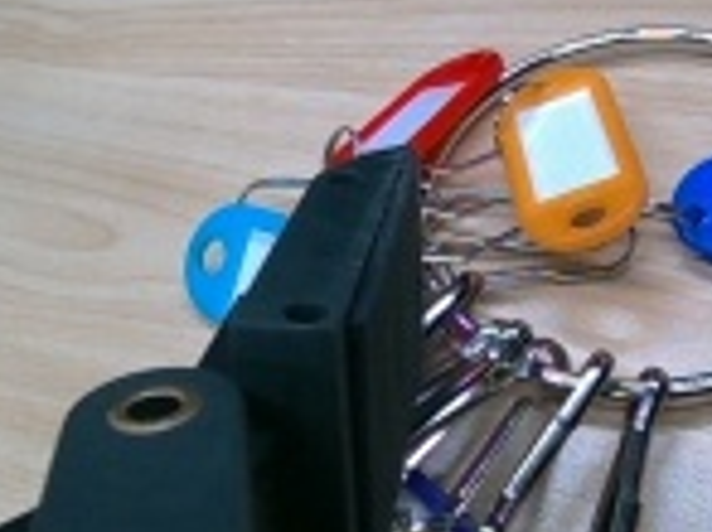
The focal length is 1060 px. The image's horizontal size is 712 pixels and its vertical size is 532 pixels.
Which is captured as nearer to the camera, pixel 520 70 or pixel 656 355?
pixel 656 355

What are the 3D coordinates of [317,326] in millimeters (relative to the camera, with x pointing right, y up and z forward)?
(-2, -4, 75)

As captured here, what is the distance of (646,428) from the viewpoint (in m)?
0.149

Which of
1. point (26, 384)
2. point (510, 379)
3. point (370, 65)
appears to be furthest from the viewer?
point (370, 65)

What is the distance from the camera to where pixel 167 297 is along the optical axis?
0.676ft

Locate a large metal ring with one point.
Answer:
(670,210)

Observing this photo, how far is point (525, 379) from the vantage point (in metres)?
0.162

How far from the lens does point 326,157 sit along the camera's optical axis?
205mm

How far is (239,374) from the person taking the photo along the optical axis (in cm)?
7.7

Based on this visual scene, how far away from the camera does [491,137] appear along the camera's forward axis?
0.204 m

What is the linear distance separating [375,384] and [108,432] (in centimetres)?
1.9

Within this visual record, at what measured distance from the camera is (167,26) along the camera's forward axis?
26.7 centimetres

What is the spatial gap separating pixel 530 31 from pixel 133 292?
0.322ft

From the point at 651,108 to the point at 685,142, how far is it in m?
0.012

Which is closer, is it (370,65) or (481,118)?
(481,118)

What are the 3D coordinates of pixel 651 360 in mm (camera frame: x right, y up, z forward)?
(47, -15, 163)

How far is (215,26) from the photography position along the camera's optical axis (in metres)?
0.261
